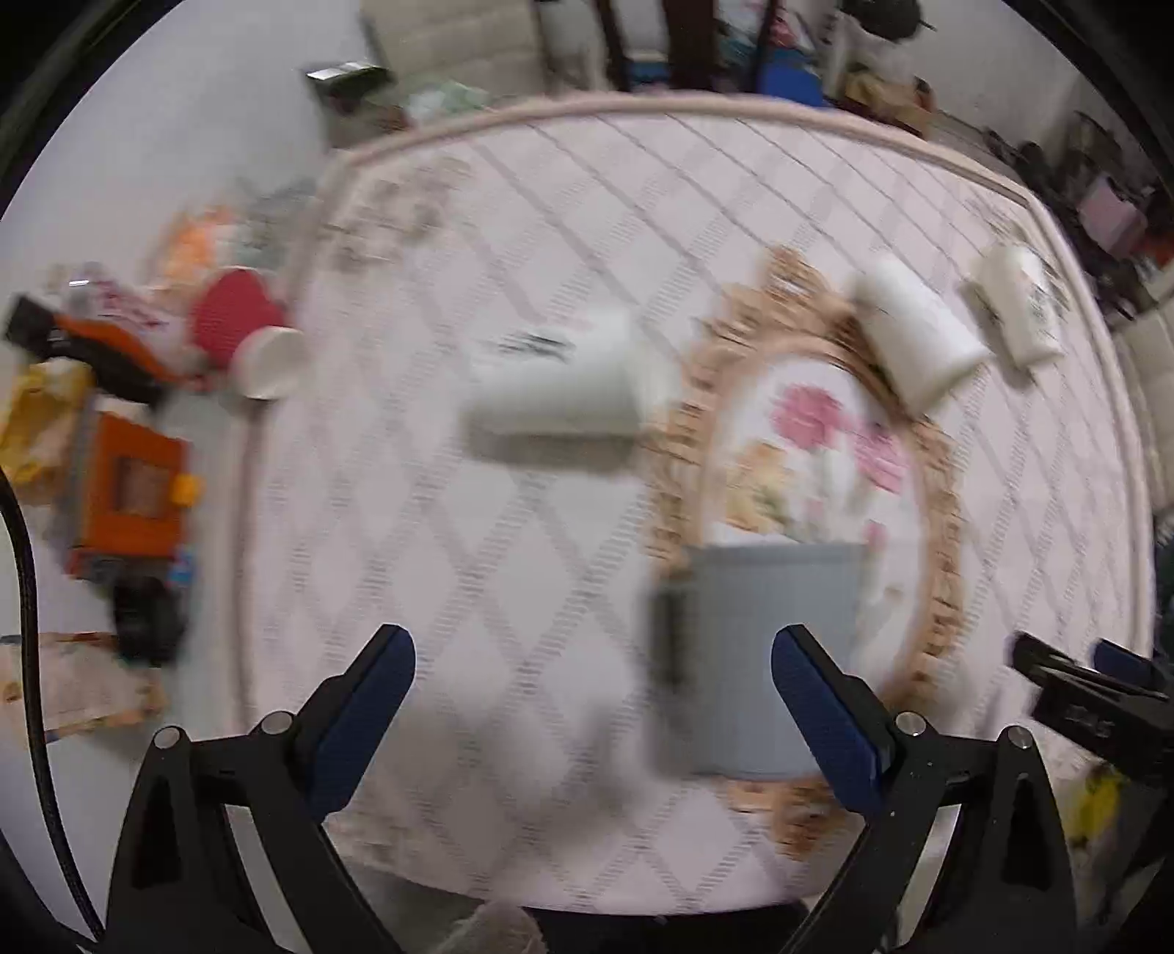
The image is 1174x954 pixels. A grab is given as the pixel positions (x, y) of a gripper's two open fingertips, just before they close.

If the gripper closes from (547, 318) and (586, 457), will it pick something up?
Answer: Yes

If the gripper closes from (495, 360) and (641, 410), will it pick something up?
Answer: No

